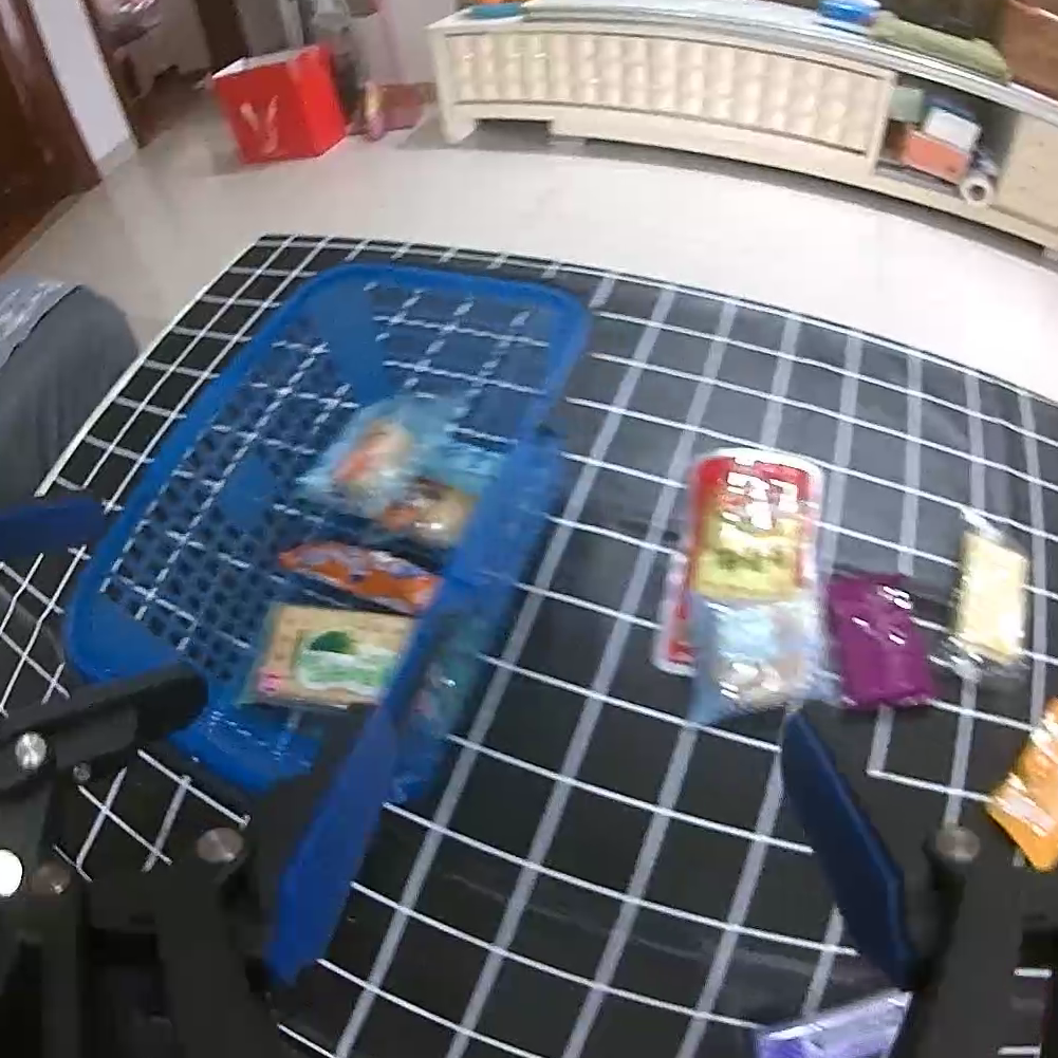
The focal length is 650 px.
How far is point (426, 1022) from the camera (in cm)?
24.2
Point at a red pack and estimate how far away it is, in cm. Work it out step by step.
Location: (748, 524)
Edge pixels: (675, 552), (815, 580)
Size in pixels = √((815 − 675)² + (580 − 552)²) = 143 px
Real size ≈ 8.3 cm
Depth = focal length × real size / size in pixels = 650 × 8.3 / 143 = 37.7 cm
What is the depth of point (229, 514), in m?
0.312
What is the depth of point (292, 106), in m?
1.449
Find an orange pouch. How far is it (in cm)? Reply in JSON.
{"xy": [1050, 783], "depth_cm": 27.8}
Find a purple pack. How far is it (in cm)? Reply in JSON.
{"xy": [875, 641], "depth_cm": 32.8}
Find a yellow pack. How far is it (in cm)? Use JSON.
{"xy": [991, 598], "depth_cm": 32.6}
